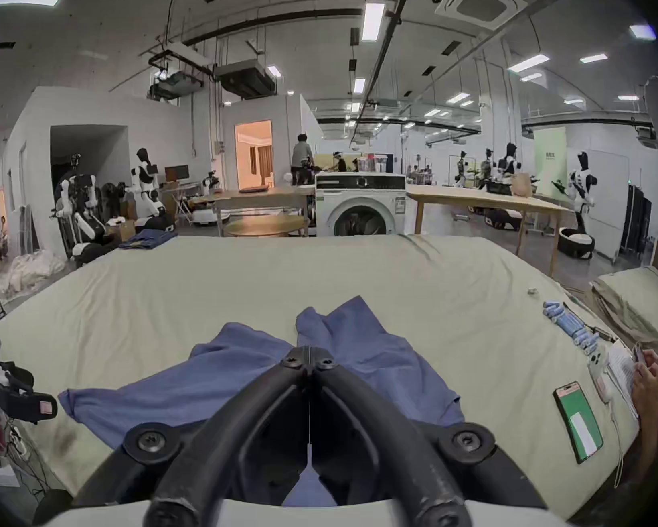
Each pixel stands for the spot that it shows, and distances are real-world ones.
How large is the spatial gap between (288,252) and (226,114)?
21.783 ft

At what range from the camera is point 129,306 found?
460mm

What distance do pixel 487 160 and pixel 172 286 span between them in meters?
5.92

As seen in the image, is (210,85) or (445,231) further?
(210,85)

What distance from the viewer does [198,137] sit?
15.896 ft

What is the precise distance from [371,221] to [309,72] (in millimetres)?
8773

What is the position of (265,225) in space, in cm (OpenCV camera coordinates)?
(-55.8, -33.3, 192.6)

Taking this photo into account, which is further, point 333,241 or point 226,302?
point 333,241

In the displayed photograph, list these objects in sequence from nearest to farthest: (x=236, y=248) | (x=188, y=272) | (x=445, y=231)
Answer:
(x=188, y=272) → (x=236, y=248) → (x=445, y=231)

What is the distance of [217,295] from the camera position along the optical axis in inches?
22.23

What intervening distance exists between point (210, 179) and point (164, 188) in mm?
1669

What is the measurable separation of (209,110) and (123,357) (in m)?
6.67

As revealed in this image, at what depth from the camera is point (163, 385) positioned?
0.27 meters

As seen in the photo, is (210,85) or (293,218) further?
(210,85)

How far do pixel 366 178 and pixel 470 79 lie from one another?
753.3 cm

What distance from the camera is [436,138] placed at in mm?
6874

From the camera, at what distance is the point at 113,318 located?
40.0cm

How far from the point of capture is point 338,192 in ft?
4.55

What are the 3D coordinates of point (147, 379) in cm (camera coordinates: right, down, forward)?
(-30.1, 20.7, 27.2)

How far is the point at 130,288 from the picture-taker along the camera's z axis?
0.54 metres

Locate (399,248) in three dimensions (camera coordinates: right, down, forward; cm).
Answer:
(28.2, -5.7, 88.9)

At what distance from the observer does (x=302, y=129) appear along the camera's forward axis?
5621mm

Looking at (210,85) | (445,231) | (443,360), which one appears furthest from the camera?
(210,85)
